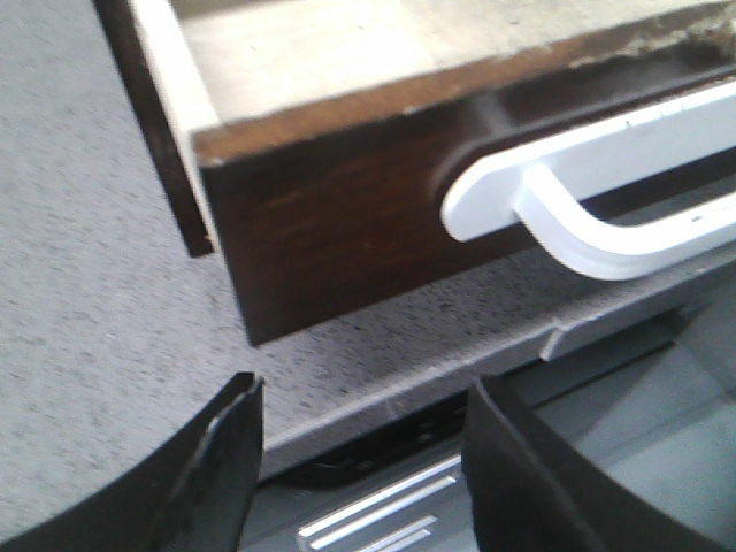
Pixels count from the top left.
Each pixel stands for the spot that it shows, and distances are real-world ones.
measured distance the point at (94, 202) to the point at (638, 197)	29.3 cm
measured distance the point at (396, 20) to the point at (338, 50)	3.4 cm
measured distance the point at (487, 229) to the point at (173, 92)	8.7 cm
